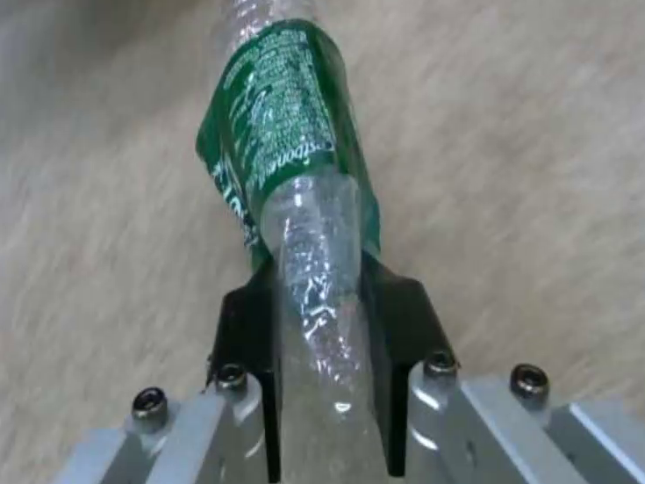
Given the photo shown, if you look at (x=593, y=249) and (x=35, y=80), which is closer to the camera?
(x=593, y=249)

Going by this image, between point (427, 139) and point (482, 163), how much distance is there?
2.6 centimetres

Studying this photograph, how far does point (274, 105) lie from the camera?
137 millimetres

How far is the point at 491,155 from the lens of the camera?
205 millimetres

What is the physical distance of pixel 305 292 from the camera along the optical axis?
0.121 metres

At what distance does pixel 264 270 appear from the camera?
0.413 feet

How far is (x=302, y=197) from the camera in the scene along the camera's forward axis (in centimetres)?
12.9

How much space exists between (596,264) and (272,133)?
0.130 meters

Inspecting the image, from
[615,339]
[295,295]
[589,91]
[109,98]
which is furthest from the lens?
[109,98]

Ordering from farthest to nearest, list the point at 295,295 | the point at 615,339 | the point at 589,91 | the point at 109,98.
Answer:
the point at 109,98
the point at 589,91
the point at 615,339
the point at 295,295

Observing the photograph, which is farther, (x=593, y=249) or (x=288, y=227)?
(x=593, y=249)

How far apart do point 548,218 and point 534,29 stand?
91 millimetres

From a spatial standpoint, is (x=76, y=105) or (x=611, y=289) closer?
(x=611, y=289)

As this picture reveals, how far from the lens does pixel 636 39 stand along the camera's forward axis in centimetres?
21.9

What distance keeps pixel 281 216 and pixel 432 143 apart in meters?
0.110

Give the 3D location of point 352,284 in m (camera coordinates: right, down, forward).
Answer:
(0.008, 0.009, 0.123)

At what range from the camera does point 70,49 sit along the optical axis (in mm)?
285

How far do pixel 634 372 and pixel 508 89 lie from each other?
0.111 meters

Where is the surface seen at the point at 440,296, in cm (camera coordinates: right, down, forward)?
(4.8, 1.7, 18.2)

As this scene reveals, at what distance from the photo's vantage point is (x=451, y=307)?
179 millimetres

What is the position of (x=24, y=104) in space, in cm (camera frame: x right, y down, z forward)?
(-19.8, -6.9, 26.9)

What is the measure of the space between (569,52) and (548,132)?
0.042 metres

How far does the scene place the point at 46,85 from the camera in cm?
27.3
